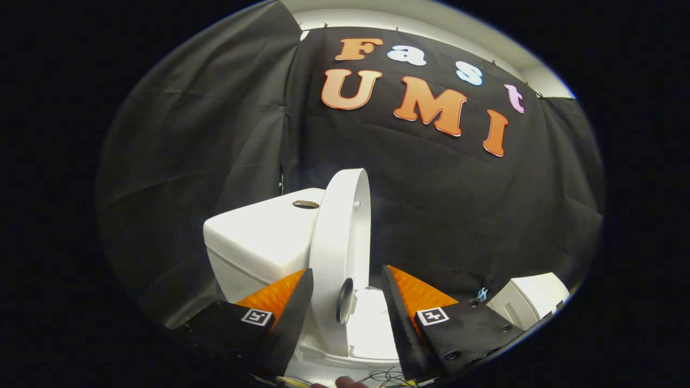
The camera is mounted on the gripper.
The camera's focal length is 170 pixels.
Tell me the distance between the point at x=281, y=185 and the tank seen at x=259, y=242. Use cm. Round it. Tell me briefly. Answer: My estimate is 107 centimetres.
Tell me the distance between the point at x=306, y=119 and the point at x=283, y=137. Use cm. Round it. Tell me briefly. Answer: My estimate is 21 centimetres.
Tell me the distance between the point at x=492, y=170 and the point at x=370, y=90. Use cm. Round it. Tell me briefly. Answer: My estimate is 97 centimetres.
Tell me the distance between the point at x=425, y=90 and the point at x=419, y=248. Use cm. Round it. Tell me briefly. Answer: My estimate is 118 centimetres.
Depth of the tank seen at x=259, y=242 from the viewer? Use cm. Round it. Tell me briefly. Answer: 16 centimetres from the camera.
Is the point at x=492, y=170 out past 200 centimetres from the camera? Answer: No.
Estimate the extra distance from the camera to the point at x=306, y=119 compared with the point at x=370, y=90. Use cm. Round it. Tell me briefly. Answer: Roughly 16 centimetres farther from the camera.
distance camera the point at x=281, y=185
Use cm. Round it. Tell me briefly. Answer: 115 centimetres, roughly.
